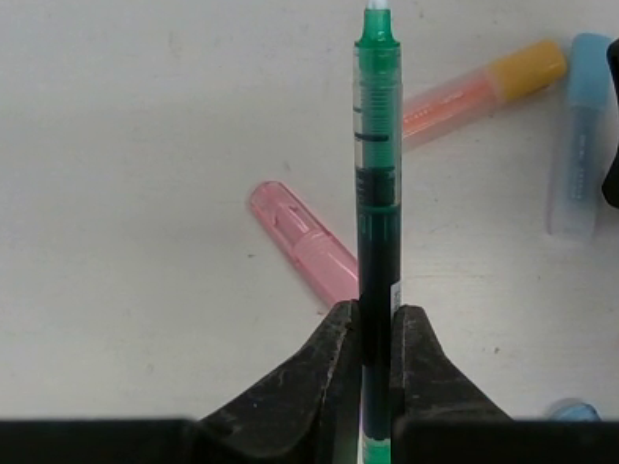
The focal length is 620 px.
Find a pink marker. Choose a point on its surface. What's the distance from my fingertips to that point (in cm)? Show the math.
Where the fingertips would meet: pixel (381, 319), depth: about 14.9 cm
Pink marker: pixel (309, 244), depth: about 31.6 cm
Ahead = object depth - fingertip depth = 31.6 - 14.9 = 16.7 cm
Right of the fingertips: about -4.3 cm
Down from the fingertips: about -1.9 cm
Total distance = sqrt(ahead^2 + right^2 + down^2) = sqrt(16.7^2 + (-4.3)^2 + (-1.9)^2) = 17.3 cm
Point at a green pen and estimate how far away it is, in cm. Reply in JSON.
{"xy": [378, 54], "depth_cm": 11.8}
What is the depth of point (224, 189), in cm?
32.9
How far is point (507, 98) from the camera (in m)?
0.34
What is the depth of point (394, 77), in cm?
12.1
